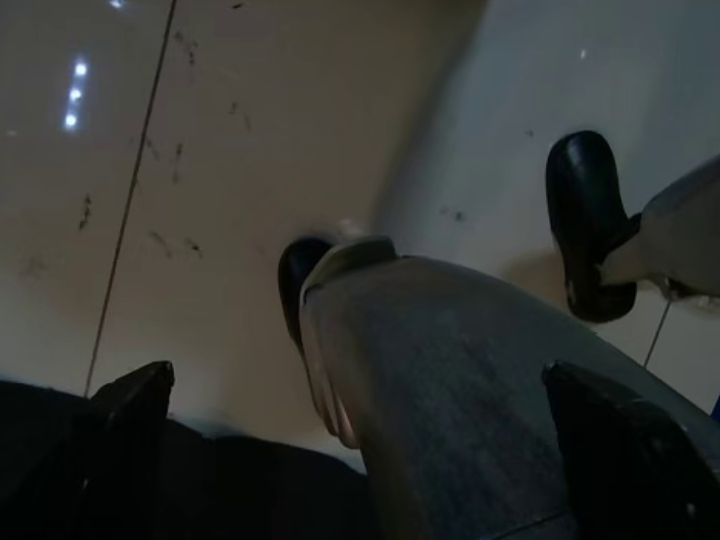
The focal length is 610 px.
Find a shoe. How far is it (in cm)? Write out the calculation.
Position in the image: (586, 216)
Edges: (575, 134), (616, 317)
Span in the image = √((616 − 575)² + (317 − 134)²) = 188 px
True span ≈ 19.0 cm
Depth = focal length × true span ÷ span in the image = 610 × 19.0 ÷ 188 = 61.6 cm
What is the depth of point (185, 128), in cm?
57.9
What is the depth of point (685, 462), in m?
0.079
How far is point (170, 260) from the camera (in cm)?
60.7
